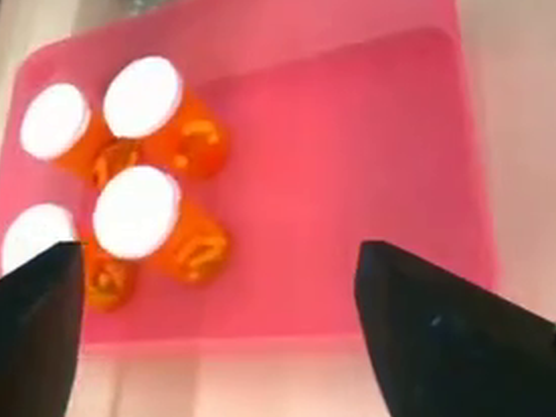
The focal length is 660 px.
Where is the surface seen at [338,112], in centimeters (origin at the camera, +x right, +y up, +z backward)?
(3.1, 5.3, -36.8)

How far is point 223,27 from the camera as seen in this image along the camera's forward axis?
0.385 m

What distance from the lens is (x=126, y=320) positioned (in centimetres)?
37.1

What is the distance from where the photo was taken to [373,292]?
0.106 meters

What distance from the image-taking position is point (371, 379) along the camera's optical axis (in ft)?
1.026

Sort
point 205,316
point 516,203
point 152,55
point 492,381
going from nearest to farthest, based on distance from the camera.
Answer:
point 492,381
point 516,203
point 205,316
point 152,55

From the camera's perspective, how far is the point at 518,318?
8.5 cm

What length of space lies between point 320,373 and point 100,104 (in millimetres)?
218

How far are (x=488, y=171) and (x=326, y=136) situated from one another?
8.3cm

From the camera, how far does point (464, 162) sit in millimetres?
333

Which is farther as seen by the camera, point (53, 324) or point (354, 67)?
point (354, 67)

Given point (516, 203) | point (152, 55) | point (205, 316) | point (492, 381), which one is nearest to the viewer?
point (492, 381)

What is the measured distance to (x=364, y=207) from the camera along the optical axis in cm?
34.3

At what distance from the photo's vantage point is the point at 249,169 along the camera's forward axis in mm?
377

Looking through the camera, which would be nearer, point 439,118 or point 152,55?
point 439,118

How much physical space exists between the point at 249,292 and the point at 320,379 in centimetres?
5.7

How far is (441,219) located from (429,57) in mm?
89

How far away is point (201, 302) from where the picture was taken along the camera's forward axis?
0.358 meters

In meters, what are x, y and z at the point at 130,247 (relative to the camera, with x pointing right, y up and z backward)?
(-0.071, -0.019, -0.310)

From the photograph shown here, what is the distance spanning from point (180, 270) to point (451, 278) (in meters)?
0.253

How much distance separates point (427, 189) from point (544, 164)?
0.050 m

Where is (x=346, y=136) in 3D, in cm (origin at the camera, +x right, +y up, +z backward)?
(3.4, 3.9, -36.1)

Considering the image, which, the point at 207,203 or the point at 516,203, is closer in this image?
the point at 516,203
